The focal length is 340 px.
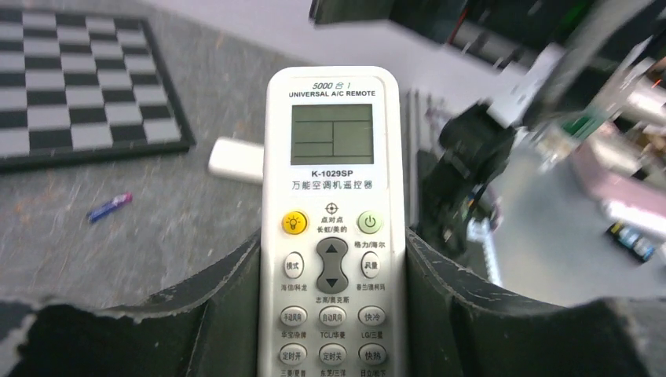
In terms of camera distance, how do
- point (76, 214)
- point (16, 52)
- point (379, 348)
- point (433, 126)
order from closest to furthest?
point (379, 348)
point (76, 214)
point (16, 52)
point (433, 126)

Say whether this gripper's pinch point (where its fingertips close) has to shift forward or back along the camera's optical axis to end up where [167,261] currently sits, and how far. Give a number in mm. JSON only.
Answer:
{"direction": "forward", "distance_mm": 181}

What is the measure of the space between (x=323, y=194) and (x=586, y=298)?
0.529 metres

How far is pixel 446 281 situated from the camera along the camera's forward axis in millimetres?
84

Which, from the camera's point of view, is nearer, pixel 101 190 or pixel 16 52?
pixel 101 190

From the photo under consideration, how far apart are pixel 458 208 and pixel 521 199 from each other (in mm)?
174

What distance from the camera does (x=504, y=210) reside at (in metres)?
0.553

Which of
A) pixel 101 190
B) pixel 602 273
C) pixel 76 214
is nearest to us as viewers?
pixel 76 214

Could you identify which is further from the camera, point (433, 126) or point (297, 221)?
point (433, 126)

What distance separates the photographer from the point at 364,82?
124 millimetres

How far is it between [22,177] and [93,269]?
13.4 centimetres

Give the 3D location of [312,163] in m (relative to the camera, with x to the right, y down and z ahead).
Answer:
(-0.009, -0.009, 0.117)

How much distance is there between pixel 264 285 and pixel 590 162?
80.4 cm

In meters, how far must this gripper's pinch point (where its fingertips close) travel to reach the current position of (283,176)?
0.044

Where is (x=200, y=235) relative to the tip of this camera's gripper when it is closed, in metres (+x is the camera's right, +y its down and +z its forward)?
(-0.145, 0.030, 0.210)

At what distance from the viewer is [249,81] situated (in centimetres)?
57.4

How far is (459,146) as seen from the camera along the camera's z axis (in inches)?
16.48

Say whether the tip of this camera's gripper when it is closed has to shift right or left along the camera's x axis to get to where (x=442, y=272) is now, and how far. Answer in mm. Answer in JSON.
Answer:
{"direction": "right", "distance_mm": 30}

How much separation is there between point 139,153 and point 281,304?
1.177ft

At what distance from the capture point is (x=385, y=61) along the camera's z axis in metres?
0.695

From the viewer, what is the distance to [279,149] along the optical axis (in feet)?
0.388

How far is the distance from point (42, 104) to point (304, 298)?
443 millimetres

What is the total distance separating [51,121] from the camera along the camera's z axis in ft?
1.211

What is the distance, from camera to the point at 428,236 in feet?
1.474

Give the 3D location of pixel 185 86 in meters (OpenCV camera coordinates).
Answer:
(-0.231, -0.155, 0.511)

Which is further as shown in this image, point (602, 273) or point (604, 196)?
point (604, 196)

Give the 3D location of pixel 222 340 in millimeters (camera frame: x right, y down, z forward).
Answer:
(-23, 31, 68)
